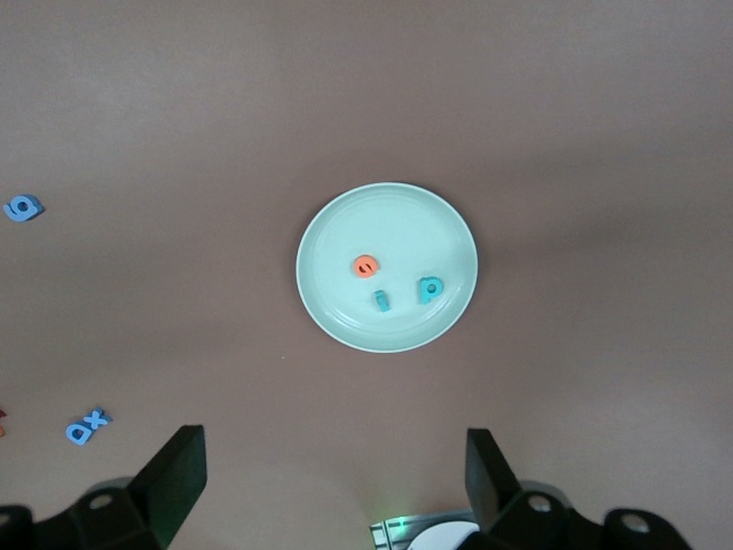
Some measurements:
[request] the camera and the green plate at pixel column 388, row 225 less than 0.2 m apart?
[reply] No.
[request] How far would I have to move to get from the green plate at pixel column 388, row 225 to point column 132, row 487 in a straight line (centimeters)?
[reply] 39.8 cm.
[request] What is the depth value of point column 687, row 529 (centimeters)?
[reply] 66.7 cm.
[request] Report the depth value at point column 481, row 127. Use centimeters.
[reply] 45.5 cm.
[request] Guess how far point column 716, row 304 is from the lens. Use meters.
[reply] 0.528 m.
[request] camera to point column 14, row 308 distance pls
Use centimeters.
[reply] 52.3 cm.
